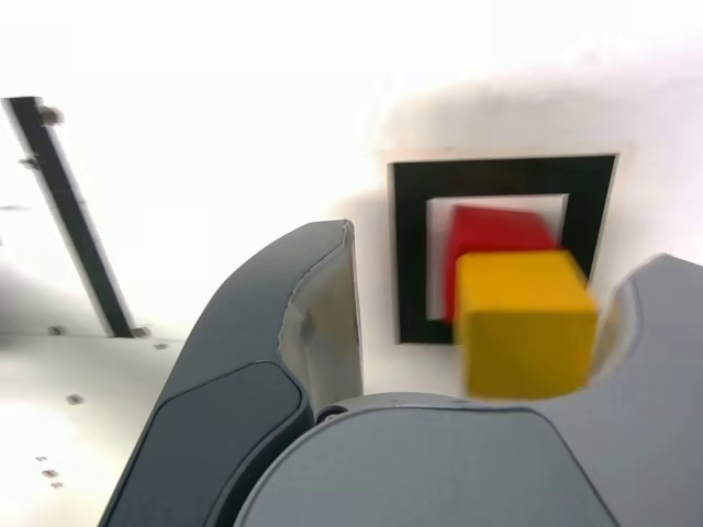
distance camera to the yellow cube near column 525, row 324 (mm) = 137
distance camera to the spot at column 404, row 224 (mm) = 212
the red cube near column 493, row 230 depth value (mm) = 183
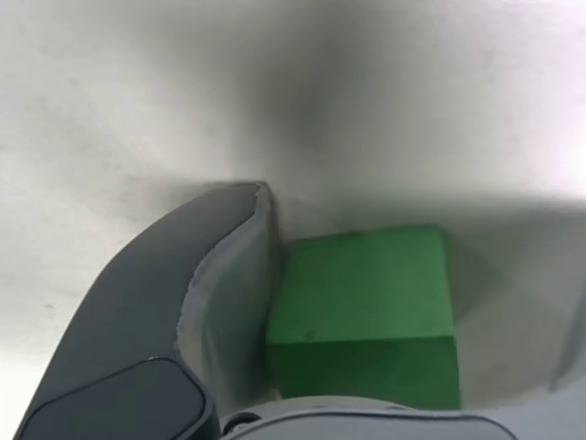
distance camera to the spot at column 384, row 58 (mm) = 116
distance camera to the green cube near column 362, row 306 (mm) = 116
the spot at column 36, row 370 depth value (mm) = 198
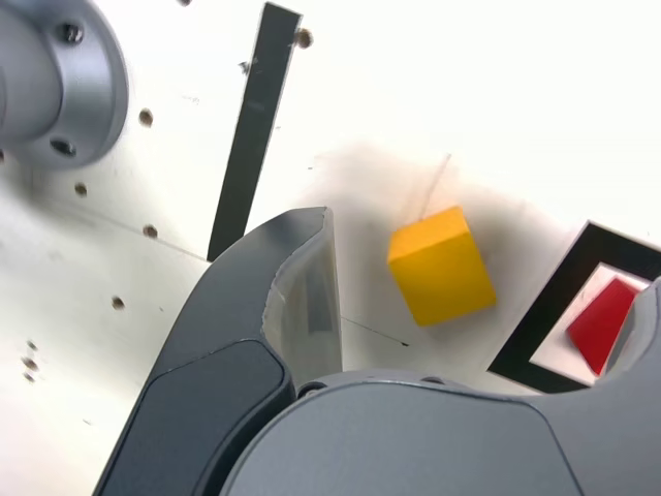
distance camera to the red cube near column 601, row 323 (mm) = 220
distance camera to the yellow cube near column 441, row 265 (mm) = 185
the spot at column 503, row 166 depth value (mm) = 202
